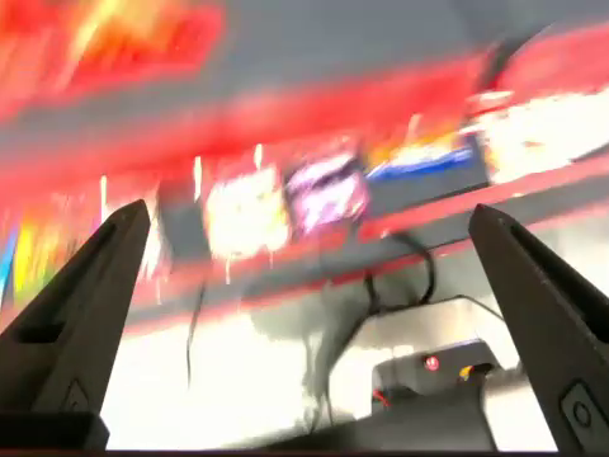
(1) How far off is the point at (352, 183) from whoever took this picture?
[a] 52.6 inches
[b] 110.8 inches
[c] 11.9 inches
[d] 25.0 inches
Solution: [d] 25.0 inches
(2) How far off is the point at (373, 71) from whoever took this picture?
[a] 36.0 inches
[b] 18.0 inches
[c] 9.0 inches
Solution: [c] 9.0 inches
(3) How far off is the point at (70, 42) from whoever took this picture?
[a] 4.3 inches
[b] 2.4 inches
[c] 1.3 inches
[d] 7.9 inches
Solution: [d] 7.9 inches
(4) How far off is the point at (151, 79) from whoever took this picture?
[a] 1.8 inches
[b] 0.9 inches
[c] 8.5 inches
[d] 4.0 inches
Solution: [c] 8.5 inches
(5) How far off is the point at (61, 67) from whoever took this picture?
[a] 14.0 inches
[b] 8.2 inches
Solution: [b] 8.2 inches
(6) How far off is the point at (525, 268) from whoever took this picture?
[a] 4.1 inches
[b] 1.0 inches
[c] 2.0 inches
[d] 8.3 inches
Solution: [a] 4.1 inches
